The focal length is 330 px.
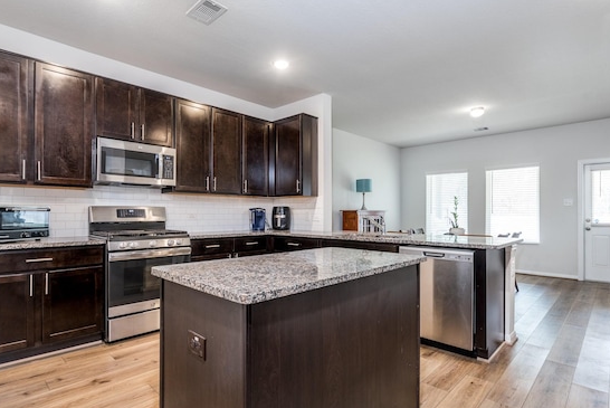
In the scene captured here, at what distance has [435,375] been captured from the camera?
2.40 meters

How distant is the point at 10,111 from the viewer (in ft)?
8.19

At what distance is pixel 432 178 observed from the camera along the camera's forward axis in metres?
7.46

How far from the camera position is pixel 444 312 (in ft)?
9.20

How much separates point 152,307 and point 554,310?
4.39 m

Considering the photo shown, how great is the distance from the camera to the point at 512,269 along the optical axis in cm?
310

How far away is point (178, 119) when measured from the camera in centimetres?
351

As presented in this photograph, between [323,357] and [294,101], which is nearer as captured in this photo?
[323,357]

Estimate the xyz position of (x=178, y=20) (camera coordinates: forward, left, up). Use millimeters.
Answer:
(2630, 1001, 1441)

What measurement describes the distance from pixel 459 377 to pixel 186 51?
3538 millimetres

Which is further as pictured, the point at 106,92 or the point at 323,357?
the point at 106,92

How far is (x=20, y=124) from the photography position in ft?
8.34

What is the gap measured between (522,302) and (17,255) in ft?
17.3

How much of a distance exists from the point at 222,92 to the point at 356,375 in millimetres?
3736

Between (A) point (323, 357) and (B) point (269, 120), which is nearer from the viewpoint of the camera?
(A) point (323, 357)

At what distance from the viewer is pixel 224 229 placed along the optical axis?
433cm

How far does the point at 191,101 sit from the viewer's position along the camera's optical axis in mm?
3688

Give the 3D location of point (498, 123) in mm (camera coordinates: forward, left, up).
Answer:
(5781, -3258, 1351)

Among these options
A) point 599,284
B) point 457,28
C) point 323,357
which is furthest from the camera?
point 599,284

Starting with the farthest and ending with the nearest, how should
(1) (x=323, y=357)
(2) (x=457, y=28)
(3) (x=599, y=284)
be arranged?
(3) (x=599, y=284)
(2) (x=457, y=28)
(1) (x=323, y=357)

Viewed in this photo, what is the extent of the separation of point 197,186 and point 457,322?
9.34 feet

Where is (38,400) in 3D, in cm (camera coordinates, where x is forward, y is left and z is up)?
(193, 160, -118)

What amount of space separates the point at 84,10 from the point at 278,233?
2.79m
